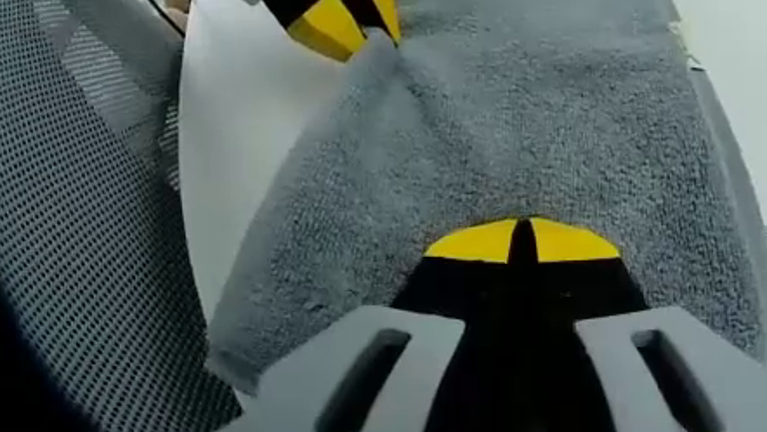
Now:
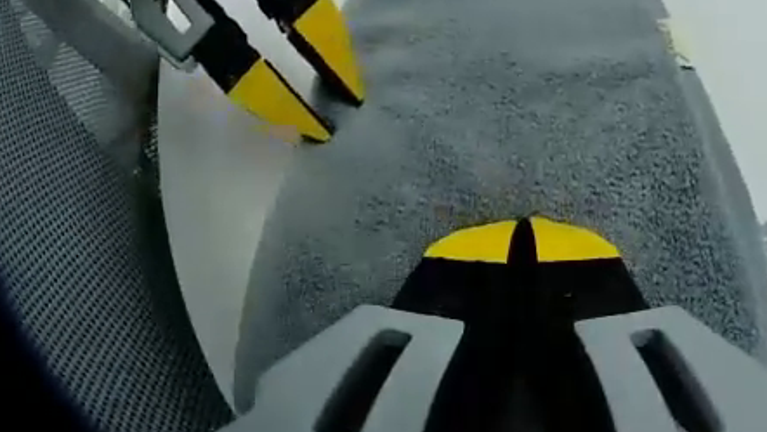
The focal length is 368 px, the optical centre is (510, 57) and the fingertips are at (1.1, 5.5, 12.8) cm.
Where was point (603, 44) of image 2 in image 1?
[616, 40]
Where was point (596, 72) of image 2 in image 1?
[608, 65]
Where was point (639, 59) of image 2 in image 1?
[651, 56]
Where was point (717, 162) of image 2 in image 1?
[725, 158]
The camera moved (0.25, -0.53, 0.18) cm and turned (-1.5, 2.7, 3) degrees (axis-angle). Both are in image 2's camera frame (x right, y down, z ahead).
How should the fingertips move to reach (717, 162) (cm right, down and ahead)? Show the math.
Same point in image 1: (725, 158)
Lens distortion: too large to triangulate
Depth by eye ≈ 13.5 cm
Right of the camera ≈ 8.8 cm
Down from the camera ≈ 4.5 cm
Offset = (right, down, depth) - fingertips = (8.8, 4.5, 13.5) - (1.1, 5.5, 12.8) = (7.7, -1.0, 0.7) cm
Between the fingers? no
